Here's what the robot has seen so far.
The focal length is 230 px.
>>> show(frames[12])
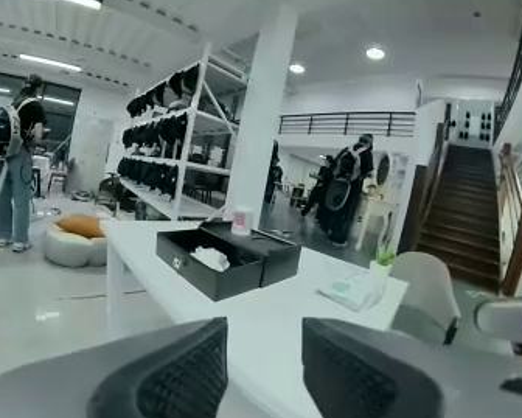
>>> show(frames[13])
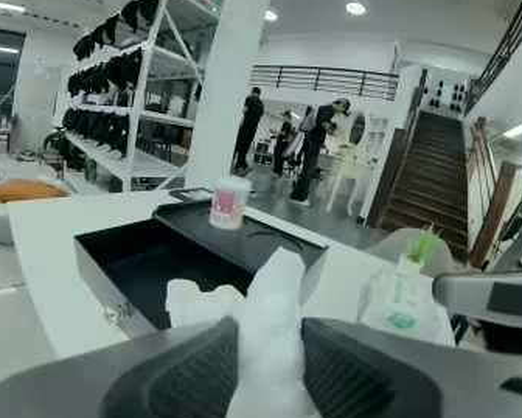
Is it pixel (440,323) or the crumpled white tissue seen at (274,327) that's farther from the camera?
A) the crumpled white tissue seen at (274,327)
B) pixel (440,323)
B) pixel (440,323)
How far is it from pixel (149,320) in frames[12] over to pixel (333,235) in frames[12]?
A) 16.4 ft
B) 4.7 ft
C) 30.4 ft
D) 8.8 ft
D) 8.8 ft
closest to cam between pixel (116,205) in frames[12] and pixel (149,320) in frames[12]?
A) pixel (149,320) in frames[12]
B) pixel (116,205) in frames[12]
A) pixel (149,320) in frames[12]
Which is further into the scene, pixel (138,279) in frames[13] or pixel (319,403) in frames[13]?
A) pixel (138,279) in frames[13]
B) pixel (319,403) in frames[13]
A) pixel (138,279) in frames[13]
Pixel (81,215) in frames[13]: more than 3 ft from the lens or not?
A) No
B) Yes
A) No
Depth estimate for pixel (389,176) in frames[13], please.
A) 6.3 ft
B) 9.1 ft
B) 9.1 ft
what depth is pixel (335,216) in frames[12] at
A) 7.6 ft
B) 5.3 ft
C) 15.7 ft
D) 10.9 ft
D) 10.9 ft
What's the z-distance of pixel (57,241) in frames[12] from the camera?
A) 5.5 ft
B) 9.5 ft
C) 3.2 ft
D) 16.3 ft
A) 5.5 ft
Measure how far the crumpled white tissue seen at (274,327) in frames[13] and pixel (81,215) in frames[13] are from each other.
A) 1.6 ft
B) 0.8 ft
A) 1.6 ft
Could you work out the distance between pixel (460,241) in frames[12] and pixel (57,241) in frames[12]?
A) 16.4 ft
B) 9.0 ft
A) 16.4 ft
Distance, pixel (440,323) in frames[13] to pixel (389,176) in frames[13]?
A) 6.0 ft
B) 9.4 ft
B) 9.4 ft
